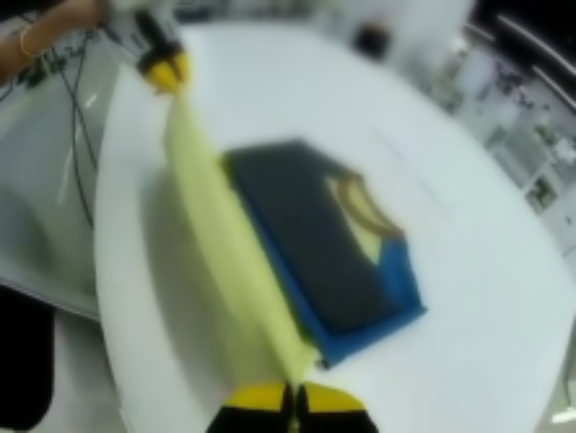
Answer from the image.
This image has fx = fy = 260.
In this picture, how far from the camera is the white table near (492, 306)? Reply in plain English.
The estimated depth of the white table near (492, 306) from the camera is 31.4 centimeters.

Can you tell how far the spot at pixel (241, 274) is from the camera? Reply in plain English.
The depth of the spot at pixel (241, 274) is 14.5 centimeters.

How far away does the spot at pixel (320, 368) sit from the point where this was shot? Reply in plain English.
The range from the camera to the spot at pixel (320, 368) is 22.1 centimeters.

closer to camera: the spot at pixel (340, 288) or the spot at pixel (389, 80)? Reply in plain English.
In the depth comparison of the spot at pixel (340, 288) and the spot at pixel (389, 80), the closer one is the spot at pixel (340, 288).

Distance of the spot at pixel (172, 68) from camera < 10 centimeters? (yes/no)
no

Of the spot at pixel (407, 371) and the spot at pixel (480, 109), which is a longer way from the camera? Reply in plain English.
Out of the spot at pixel (407, 371) and the spot at pixel (480, 109), the one further from the camera is the spot at pixel (480, 109).

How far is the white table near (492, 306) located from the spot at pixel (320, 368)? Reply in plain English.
The white table near (492, 306) and the spot at pixel (320, 368) sit about 33.3 centimeters from each other.

